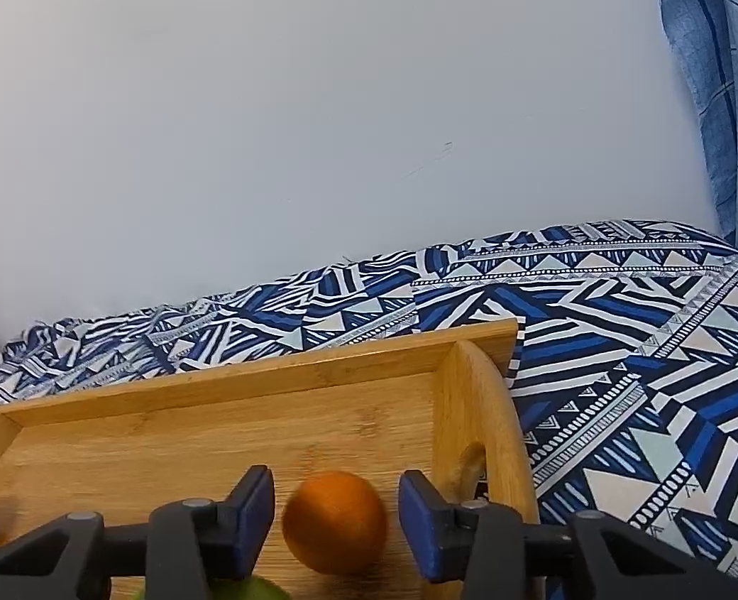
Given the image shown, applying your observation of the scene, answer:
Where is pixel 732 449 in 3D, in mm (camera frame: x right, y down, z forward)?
(154, 58, 177)

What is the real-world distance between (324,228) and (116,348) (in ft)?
0.76

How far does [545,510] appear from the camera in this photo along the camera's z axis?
0.588 feet

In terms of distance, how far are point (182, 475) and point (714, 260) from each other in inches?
14.80

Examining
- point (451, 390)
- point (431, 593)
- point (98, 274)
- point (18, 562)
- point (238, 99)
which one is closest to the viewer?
point (18, 562)

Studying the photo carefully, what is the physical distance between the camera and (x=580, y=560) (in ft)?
0.23

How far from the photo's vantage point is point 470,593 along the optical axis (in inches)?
2.47

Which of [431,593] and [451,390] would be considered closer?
[431,593]

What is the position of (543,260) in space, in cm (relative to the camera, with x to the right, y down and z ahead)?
(13.1, -3.1, 38.3)

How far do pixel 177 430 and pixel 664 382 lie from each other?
254 millimetres

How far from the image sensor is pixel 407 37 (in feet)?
1.40

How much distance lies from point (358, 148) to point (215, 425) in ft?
1.01

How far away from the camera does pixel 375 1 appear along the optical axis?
0.41 m

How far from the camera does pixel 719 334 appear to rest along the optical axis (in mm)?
249

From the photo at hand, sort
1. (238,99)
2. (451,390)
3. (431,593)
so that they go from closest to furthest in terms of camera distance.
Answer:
1. (431,593)
2. (451,390)
3. (238,99)

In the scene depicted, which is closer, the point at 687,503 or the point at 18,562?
the point at 18,562

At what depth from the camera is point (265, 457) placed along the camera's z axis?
230mm

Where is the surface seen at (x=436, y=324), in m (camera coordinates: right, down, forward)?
(0.041, 0.015, 0.324)

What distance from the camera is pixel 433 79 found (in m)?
0.44

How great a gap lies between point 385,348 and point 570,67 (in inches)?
13.32

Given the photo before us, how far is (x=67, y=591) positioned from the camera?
0.181ft

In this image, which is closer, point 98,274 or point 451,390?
point 451,390

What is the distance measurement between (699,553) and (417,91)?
0.41 meters
